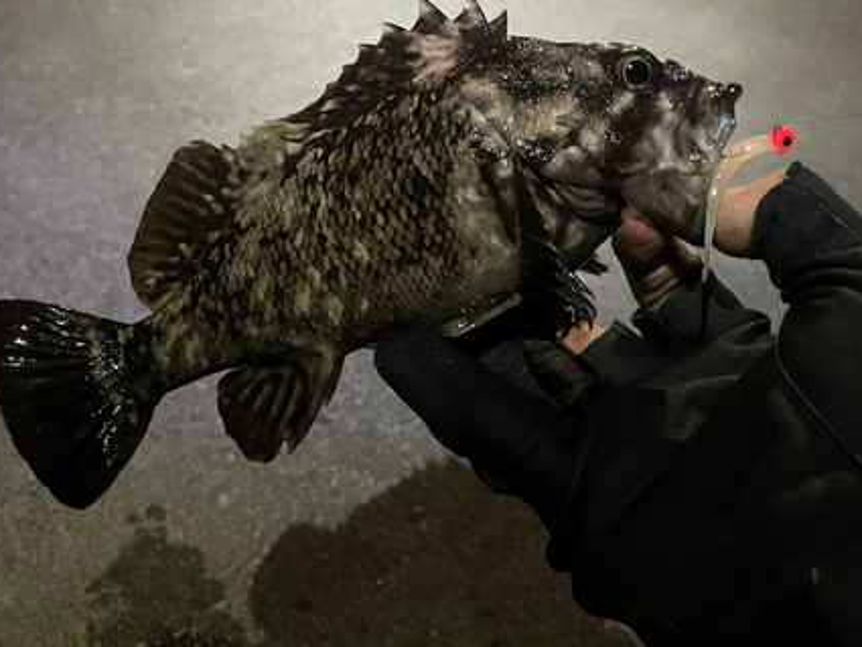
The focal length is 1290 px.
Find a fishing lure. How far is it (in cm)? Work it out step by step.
Pixel: (729, 171)
Opposite edges: (702, 280), (777, 124)
Size in the image = sqrt((777 - 702)^2 + (280 - 124)^2) = 173 px
Real size ≈ 4.9 cm
Distance from the camera = focal length * real size / size in the image = 1290 * 4.9 / 173 = 36.5 cm
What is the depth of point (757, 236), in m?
0.388
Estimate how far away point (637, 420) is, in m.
0.374
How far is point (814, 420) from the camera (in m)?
0.345
